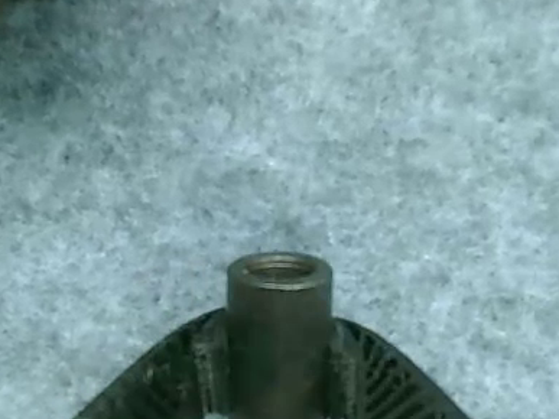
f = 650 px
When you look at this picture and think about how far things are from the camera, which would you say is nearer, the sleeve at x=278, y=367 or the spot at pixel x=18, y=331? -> It looks like the sleeve at x=278, y=367 is nearer.
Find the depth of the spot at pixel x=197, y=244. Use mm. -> About 137 millimeters from the camera.
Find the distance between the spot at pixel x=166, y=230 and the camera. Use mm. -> I'd estimate 137 millimeters.
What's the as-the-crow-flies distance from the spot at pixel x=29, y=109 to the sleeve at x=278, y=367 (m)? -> It comes to 0.076 meters.
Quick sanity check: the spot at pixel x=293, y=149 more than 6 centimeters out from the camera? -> yes
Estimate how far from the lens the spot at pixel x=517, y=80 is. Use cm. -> I'd estimate 12.7 centimeters.
